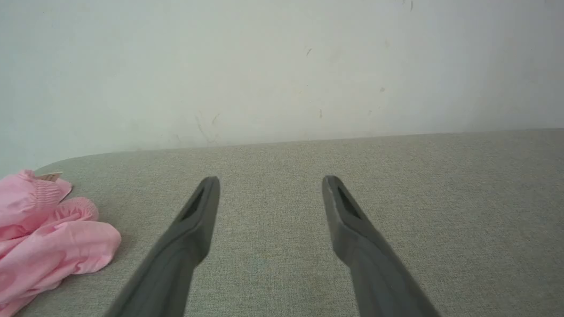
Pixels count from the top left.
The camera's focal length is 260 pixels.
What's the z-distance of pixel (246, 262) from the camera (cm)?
The depth is 24.6cm.

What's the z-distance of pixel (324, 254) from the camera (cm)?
The depth is 24.8cm.

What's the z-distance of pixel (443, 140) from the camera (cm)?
The depth is 42.7cm.

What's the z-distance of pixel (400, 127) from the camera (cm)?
The depth is 60.1cm.

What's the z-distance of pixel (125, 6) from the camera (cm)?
The depth is 43.6cm.

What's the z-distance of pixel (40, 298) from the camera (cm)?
The depth is 23.0cm.

